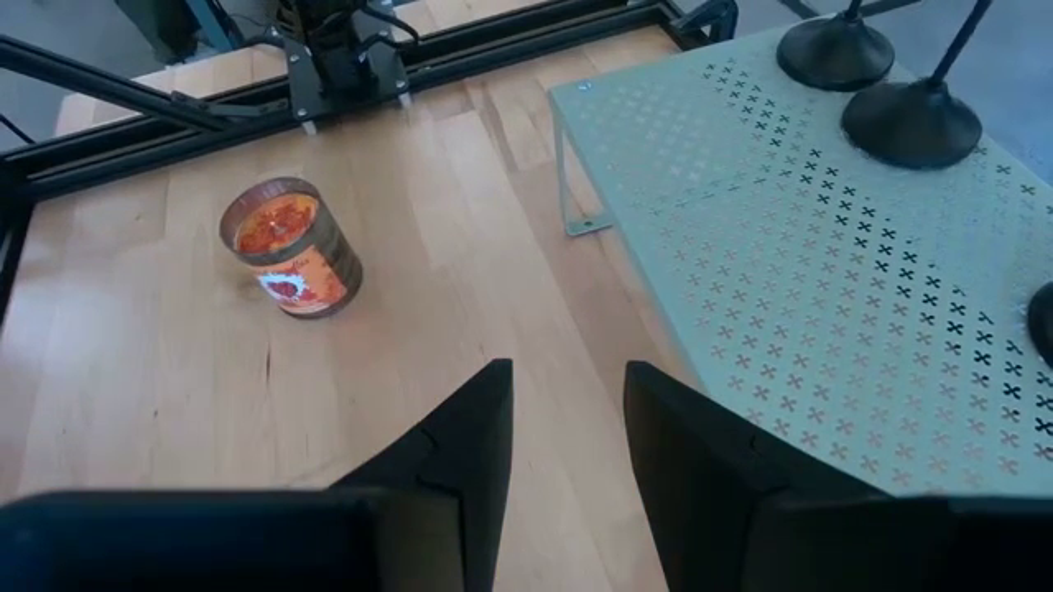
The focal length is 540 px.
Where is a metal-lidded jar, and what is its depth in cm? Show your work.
Pixel: (280, 231)
Opposite edges: (247, 191), (346, 303)
Size in pixels = sqrt((346 - 247)**2 + (303 - 191)**2) = 149 px
Physical size ~ 11.3 cm
Distance from the camera = focal length * physical size / size in pixels = 540 * 11.3 / 149 = 41.0 cm
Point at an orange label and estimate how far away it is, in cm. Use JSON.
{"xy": [301, 285], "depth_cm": 40.3}
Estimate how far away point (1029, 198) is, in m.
0.274
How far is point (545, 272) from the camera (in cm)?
44.5
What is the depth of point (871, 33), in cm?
33.4
